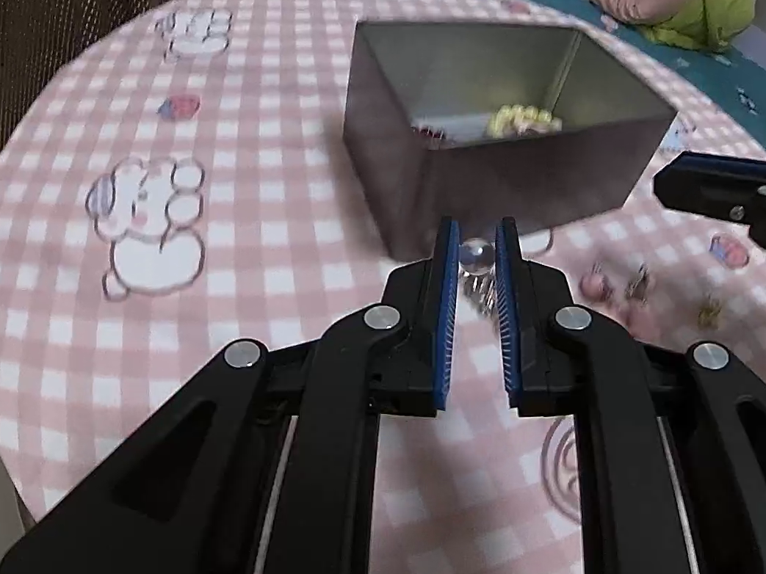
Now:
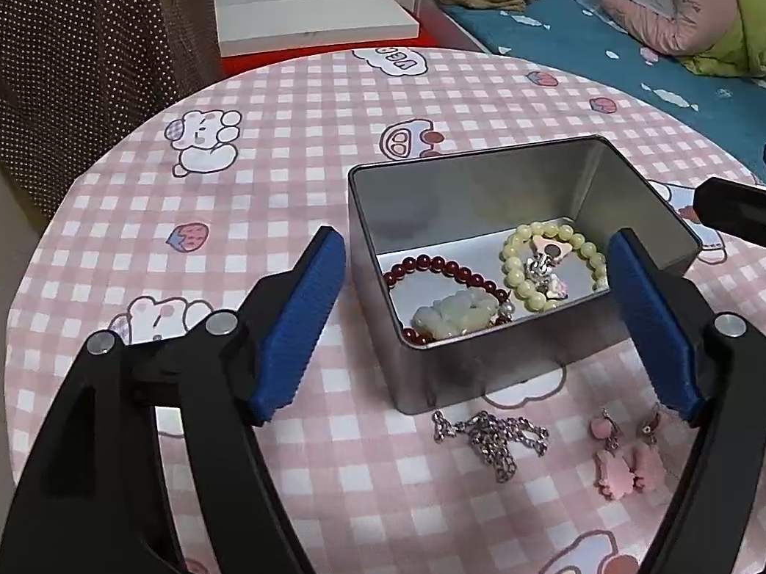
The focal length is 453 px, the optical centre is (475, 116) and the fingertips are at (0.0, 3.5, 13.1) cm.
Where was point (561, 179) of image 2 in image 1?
[540, 71]
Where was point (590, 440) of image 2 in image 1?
[581, 296]
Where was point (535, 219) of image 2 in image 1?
[516, 103]
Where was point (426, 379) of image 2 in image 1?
[438, 204]
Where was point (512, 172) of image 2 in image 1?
[498, 55]
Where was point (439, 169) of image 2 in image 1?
[439, 35]
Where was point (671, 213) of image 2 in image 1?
[645, 87]
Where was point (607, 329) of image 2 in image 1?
[590, 200]
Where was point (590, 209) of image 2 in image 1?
[566, 100]
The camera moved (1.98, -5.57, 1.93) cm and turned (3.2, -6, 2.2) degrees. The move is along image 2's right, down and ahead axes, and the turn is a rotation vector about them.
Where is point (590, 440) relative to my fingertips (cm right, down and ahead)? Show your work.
Match in image 1: (581, 296)
Lens distortion: too large to triangulate
Depth ≈ 16.1 cm
Right of the camera ≈ 5.2 cm
Down from the camera ≈ 14.7 cm
From the fingertips = (right, down, depth) − fingertips = (5.2, 14.7, 16.1) − (0.0, 3.5, 13.1) = (5.2, 11.2, 3.0) cm
Is that point where the fingertips would close? no
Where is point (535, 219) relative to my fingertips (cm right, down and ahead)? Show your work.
Match in image 1: (516, 103)
Lens distortion: small
Without the rotation = (516, 103) rotated by (-3.2, 6, -2.2) degrees = (564, 126)
Parallax in y = 126 − 219 = -93 px
Pixels from centre = 126 − 116 = 10 px
Depth = (focal length × move down − pixels from centre × move ahead) ÷ parallax = (453 × (-5.57) − 10 × 1.93) ÷ (-93) = (-2523.21 − 19.3) ÷ (-93) = -2542.51 ÷ (-93) = 27.3 cm
Right of the camera ≈ 3.7 cm
Down from the camera ≈ 6.4 cm
From the fingertips = (right, down, depth) − fingertips = (3.7, 6.4, 27.3) − (0.0, 3.5, 13.1) = (3.7, 2.9, 14.2) cm
Is that point where the fingertips would close? no
